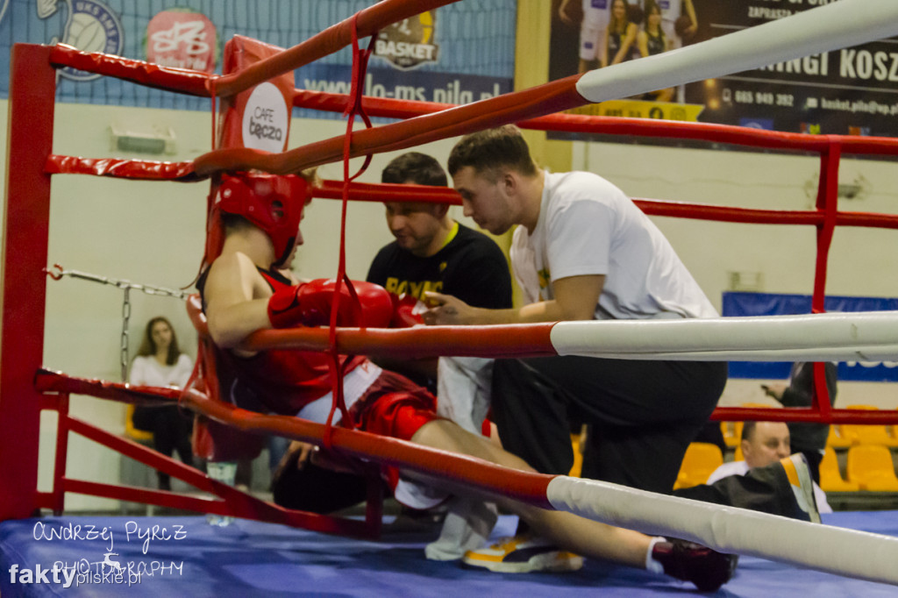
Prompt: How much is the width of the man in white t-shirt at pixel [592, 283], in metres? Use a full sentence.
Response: The physical width of the man in white t-shirt at pixel [592, 283] comes out to 0.55m.

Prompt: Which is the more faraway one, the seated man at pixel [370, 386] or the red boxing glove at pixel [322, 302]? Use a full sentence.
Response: Given the seated man at pixel [370, 386] and the red boxing glove at pixel [322, 302], the farther one from the lens is the seated man.

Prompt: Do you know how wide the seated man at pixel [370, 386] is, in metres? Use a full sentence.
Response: Width-wise, the seated man at pixel [370, 386] comes in at 0.49m.

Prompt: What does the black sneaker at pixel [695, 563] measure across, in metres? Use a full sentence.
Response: The true width of the black sneaker at pixel [695, 563] is 0.08m.

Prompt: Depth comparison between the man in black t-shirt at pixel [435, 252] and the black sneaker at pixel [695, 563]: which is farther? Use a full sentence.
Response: Seen from the camera, of the man in black t-shirt at pixel [435, 252] and the black sneaker at pixel [695, 563] the further one is the man in black t-shirt.

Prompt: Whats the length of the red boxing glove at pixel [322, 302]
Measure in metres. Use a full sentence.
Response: From one end to the other, the red boxing glove at pixel [322, 302] is roughly 0.26m.

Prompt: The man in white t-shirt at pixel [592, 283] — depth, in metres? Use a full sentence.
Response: Along the camera's viewing axis, the man in white t-shirt at pixel [592, 283] is 2.89m out.

